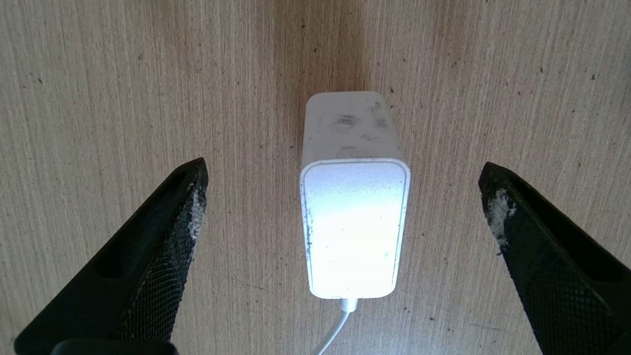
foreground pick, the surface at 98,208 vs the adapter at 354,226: adapter at 354,226
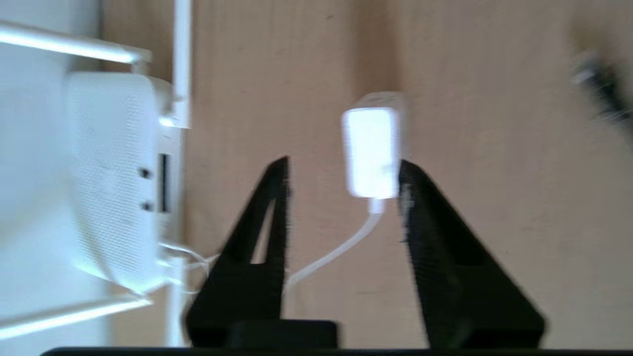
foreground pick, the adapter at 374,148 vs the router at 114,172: adapter
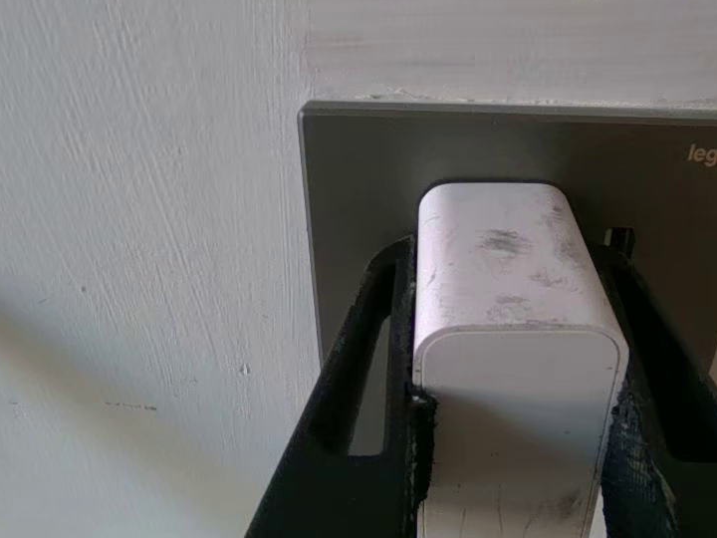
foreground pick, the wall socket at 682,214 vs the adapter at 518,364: adapter
